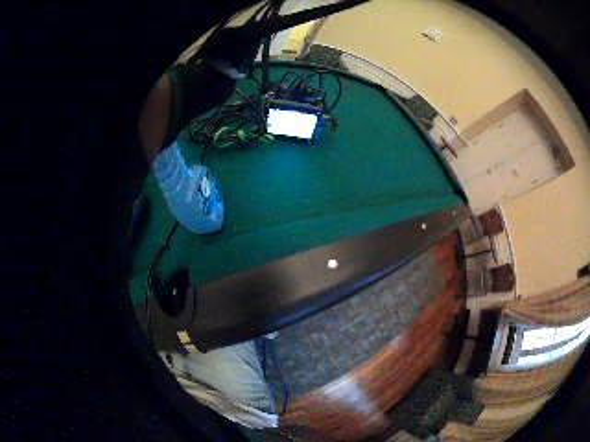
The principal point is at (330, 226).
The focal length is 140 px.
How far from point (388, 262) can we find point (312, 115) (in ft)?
1.187

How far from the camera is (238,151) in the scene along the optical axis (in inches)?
11.05

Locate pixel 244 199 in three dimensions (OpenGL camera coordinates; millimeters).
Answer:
(-174, 53, -253)

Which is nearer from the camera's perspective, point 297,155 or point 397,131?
point 297,155

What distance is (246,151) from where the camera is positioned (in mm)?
287

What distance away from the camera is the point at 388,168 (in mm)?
418

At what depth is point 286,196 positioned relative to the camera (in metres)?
0.280

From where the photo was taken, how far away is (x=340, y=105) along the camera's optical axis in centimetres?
48.8

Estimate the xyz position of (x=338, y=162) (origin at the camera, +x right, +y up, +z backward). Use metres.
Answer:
(0.022, 0.169, -0.354)

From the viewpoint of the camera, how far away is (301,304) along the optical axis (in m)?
0.183

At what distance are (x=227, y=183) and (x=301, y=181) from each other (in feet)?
0.544

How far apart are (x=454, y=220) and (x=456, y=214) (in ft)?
0.161

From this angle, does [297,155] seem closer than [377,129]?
Yes

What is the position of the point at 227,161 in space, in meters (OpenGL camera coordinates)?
(-0.244, 0.155, -0.264)

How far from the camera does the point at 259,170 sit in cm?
28.3

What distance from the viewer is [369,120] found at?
51.5 cm

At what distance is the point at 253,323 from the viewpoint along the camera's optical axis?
0.154 m

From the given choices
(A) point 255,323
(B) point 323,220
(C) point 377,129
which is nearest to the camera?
(A) point 255,323

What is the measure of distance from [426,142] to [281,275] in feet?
3.236

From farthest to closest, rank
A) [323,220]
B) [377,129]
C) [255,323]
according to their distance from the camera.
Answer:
[377,129] > [323,220] > [255,323]

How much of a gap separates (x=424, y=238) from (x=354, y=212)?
0.192 m

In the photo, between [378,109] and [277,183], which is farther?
[378,109]

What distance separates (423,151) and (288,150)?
2.228ft
